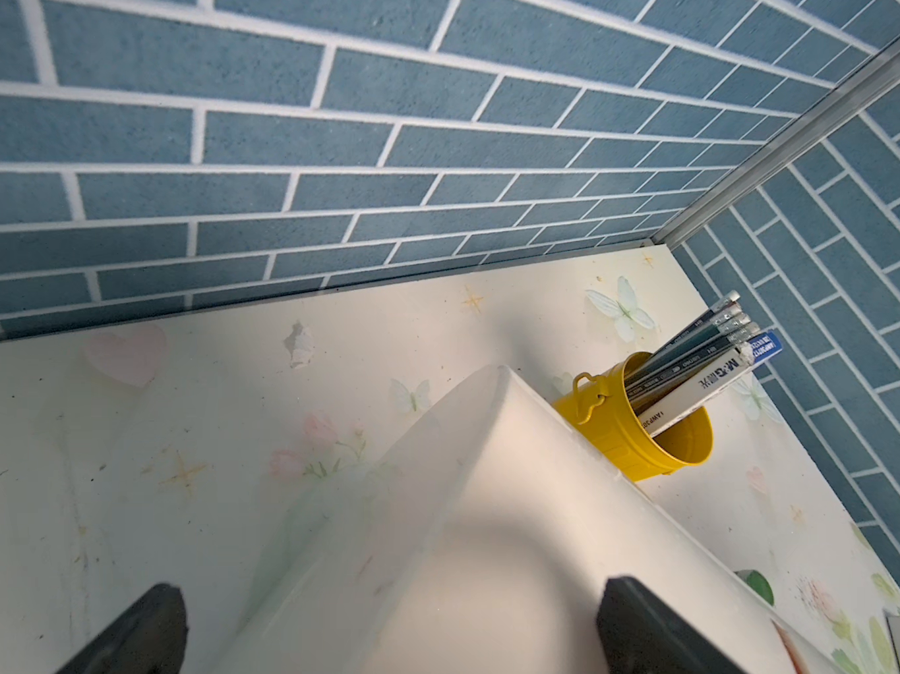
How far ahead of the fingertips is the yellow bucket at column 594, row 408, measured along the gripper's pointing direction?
Approx. 24.6 cm
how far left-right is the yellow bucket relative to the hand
17.1 cm right
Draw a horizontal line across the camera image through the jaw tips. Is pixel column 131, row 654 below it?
Yes
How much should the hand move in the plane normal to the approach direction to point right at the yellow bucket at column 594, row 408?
17.1 cm right / 13.3 cm down
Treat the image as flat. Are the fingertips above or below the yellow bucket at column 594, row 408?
Below
